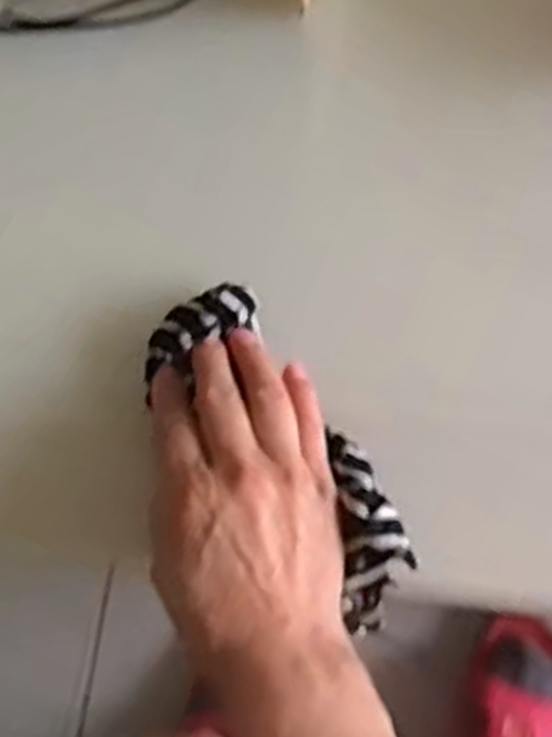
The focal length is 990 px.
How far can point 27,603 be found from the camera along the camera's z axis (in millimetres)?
968

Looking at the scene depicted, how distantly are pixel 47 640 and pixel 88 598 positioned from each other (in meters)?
0.051

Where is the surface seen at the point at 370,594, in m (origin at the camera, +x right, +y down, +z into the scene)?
(0.043, 0.097, 0.454)

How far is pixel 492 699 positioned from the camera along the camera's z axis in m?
0.785

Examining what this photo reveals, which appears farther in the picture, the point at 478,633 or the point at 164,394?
the point at 478,633

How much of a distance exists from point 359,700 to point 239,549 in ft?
0.239

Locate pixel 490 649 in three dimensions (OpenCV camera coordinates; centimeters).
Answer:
(17.5, 22.2, 82.5)

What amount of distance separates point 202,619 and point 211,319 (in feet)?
0.434

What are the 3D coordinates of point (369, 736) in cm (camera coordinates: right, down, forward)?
(3.6, 13.3, 38.8)

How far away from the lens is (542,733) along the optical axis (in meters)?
0.788

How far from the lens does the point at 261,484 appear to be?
425 millimetres

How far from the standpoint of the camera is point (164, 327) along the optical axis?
0.479 meters

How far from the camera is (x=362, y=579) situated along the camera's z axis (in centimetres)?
45.3

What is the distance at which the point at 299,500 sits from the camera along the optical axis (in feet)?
1.418

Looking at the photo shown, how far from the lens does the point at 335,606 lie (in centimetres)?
43.5

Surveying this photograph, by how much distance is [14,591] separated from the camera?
3.151 ft

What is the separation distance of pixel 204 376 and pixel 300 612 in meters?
0.112

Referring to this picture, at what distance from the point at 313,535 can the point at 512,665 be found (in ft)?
1.459
